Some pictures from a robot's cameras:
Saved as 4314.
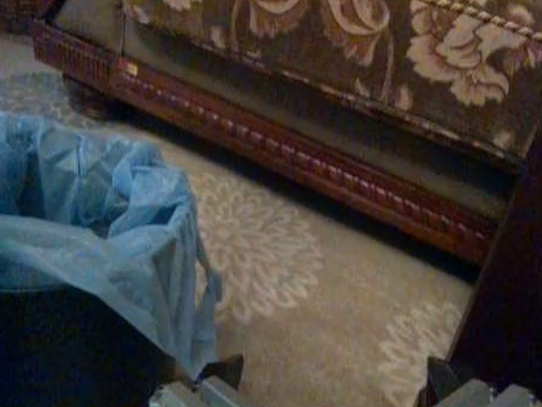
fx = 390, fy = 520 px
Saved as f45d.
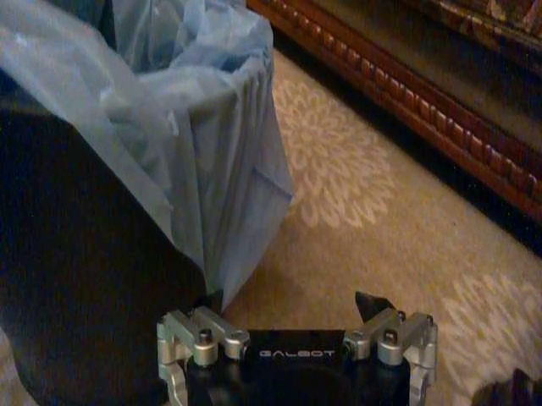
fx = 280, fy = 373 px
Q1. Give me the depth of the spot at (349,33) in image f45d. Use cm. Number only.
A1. 68.4

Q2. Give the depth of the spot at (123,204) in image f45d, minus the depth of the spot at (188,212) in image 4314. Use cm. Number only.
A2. -22.1

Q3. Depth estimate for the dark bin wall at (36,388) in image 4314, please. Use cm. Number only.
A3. 30.8

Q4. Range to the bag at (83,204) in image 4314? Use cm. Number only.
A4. 42.0

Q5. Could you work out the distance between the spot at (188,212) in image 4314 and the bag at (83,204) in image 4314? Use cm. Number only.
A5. 12.7

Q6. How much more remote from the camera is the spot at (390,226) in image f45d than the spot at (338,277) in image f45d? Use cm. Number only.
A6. 10.1

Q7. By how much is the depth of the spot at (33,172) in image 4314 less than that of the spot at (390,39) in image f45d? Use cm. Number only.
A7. 22.1

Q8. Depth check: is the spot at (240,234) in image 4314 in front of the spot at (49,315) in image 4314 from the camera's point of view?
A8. nope

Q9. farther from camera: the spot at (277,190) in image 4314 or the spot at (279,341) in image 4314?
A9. spot at (277,190) in image 4314

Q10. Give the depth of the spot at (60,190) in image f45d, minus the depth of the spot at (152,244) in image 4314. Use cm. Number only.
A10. -19.1

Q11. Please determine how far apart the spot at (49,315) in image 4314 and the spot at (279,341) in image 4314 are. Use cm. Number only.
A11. 43.4

